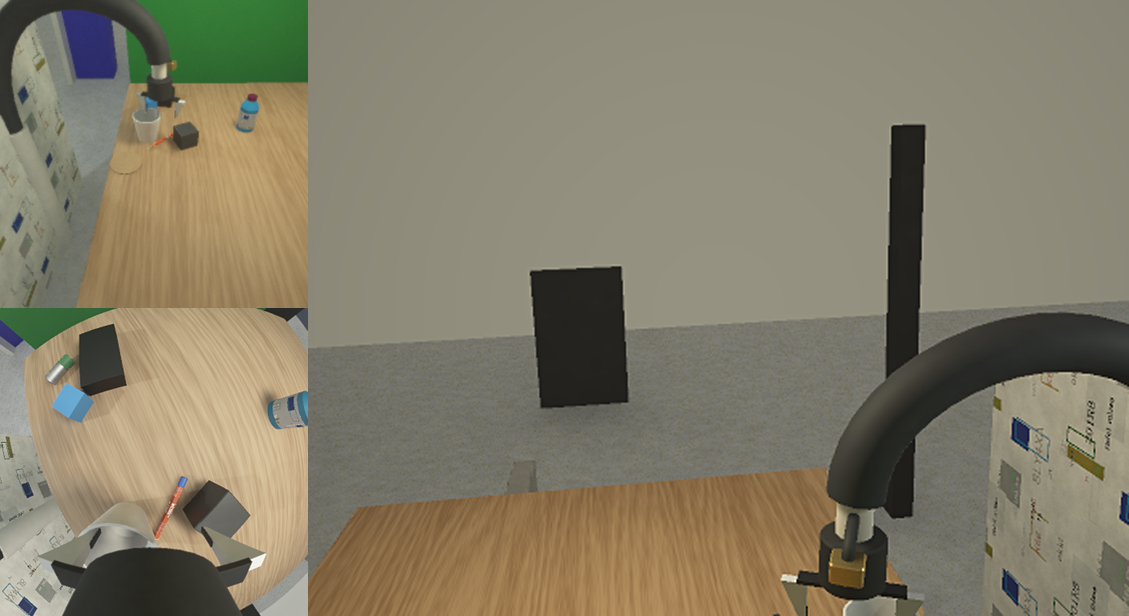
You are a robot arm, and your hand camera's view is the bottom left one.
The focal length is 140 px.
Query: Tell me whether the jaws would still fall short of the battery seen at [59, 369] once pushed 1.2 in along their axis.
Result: yep
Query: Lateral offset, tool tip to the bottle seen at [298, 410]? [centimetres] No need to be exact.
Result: right 22 cm
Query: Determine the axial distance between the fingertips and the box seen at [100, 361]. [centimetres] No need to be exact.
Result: approx. 4 cm
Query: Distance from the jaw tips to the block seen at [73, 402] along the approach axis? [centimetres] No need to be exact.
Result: approx. 4 cm
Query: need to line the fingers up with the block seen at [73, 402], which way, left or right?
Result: left
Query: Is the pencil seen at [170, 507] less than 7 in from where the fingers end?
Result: yep
